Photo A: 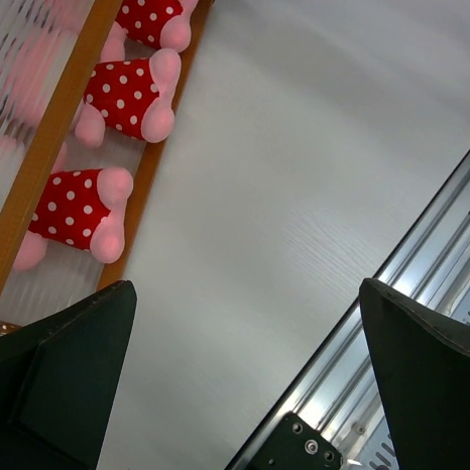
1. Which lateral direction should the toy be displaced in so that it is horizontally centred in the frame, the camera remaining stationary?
right
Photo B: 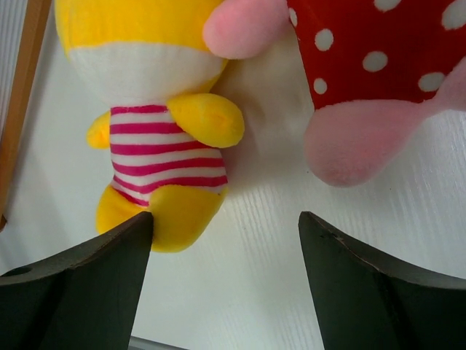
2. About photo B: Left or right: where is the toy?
left
